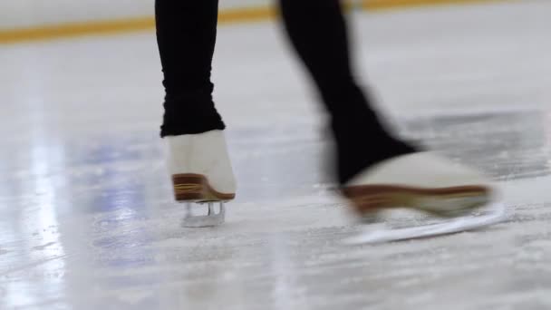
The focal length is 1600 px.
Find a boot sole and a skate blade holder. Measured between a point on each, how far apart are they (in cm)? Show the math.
Boot sole: at (418, 199), depth ~ 248.6 cm
Skate blade holder: at (428, 229), depth ~ 255.2 cm
Difference across the image ~ 5.4 cm
Depth difference = 255.2 - 248.6 = 6.6 cm
Total distance = sqrt(difference across the image**2 + depth difference**2) = sqrt(5.4**2 + 6.6**2) = 8.5 cm
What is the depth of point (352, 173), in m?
2.48
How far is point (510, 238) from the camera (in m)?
2.47
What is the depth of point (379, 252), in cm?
244.9
